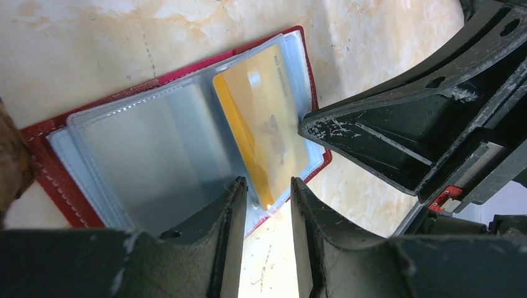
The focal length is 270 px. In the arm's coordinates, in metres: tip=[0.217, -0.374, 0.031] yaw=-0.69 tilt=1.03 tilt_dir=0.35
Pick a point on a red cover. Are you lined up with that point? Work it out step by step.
Red cover: at (53, 178)
Where the gripper would land, going straight down: (257, 181)
Gap right in the image ≈ -0.092 m
Gap up in the image ≈ 0.010 m
Image right, in the arm's axes = (cos(yaw), sin(yaw)) = (cos(-0.69), sin(-0.69)) = (0.771, -0.637)
Image up, in the arm's axes = (-sin(yaw), cos(yaw)) = (0.637, 0.771)
Move = gap right × image right + gap up × image up = -0.092 × (0.771, -0.637) + 0.010 × (0.637, 0.771) = (-0.065, 0.066) m
New position = tip + move = (0.217, -0.374) + (-0.065, 0.066) = (0.152, -0.308) m
Distance to move = √((-0.065)² + 0.066²) = 0.093 m
Lined up (within 0.02 m)? 0.093 ≥ 0.02, so no
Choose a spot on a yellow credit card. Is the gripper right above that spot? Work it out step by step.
Yellow credit card: at (251, 85)
Where the gripper would land, going straight down: (257, 181)
Gap right in the image ≈ -0.009 m
Gap up in the image ≈ 0.053 m
Image right, in the arm's axes = (cos(yaw), sin(yaw)) = (cos(-0.69), sin(-0.69)) = (0.771, -0.637)
Image up, in the arm's axes = (-sin(yaw), cos(yaw)) = (0.637, 0.771)
Move = gap right × image right + gap up × image up = -0.009 × (0.771, -0.637) + 0.053 × (0.637, 0.771) = (0.027, 0.047) m
New position = tip + move = (0.217, -0.374) + (0.027, 0.047) = (0.244, -0.327) m
Distance to move = √(0.027² + 0.047²) = 0.054 m
Lined up (within 0.02 m)? 0.054 ≥ 0.02, so no
